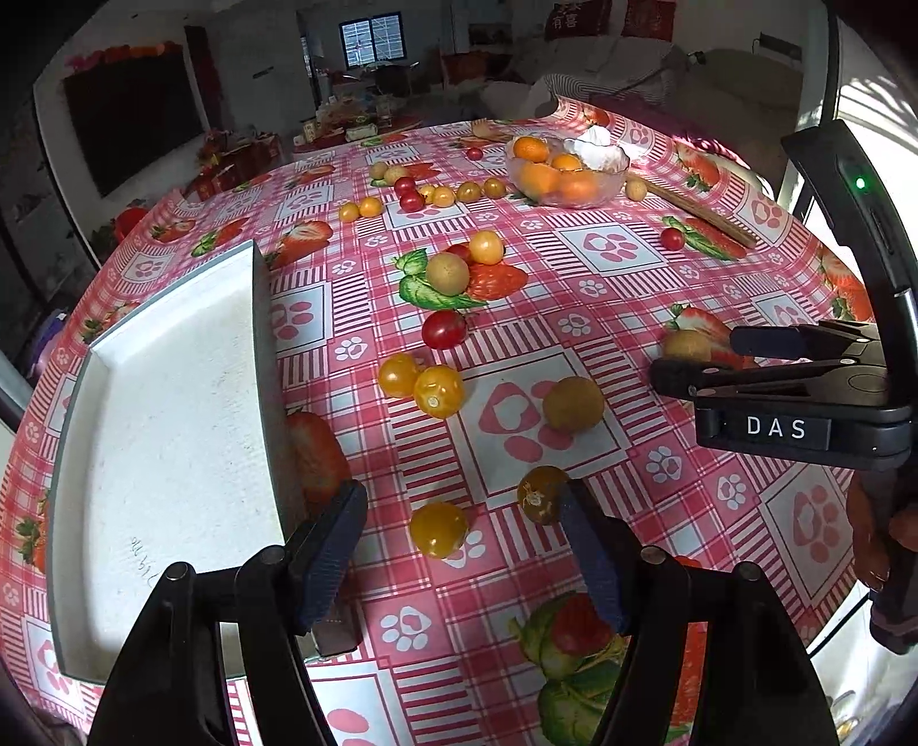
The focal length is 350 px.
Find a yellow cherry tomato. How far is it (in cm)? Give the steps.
Pixel: (438, 389)
Edge pixels: (438, 365), (438, 418)
Apparent size = 418 − 365 = 53 px
Real size ≈ 2.3 cm
Depth = focal length × real size ÷ apparent size = 350 × 2.3 ÷ 53 = 15.2 cm
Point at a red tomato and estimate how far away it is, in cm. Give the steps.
Pixel: (444, 330)
Edge pixels: (421, 329), (466, 329)
Apparent size = 466 − 421 = 45 px
Real size ≈ 2.3 cm
Depth = focal length × real size ÷ apparent size = 350 × 2.3 ÷ 45 = 17.9 cm
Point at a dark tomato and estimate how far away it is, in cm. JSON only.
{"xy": [578, 630], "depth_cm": 9.6}
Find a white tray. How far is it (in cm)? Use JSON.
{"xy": [173, 465], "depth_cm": 15.1}
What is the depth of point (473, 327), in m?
0.199
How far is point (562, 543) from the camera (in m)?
0.126
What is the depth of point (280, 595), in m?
0.062
